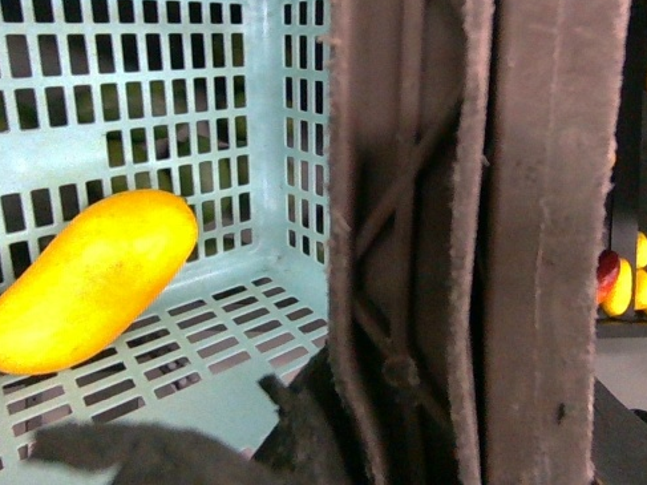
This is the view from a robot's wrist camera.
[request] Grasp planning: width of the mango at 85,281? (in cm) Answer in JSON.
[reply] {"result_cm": 5.7}
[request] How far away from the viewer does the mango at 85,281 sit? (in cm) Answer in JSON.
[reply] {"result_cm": 25.7}
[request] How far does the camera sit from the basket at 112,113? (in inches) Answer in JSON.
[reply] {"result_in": 11.8}
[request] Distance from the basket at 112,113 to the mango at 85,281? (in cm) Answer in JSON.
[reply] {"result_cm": 9.6}
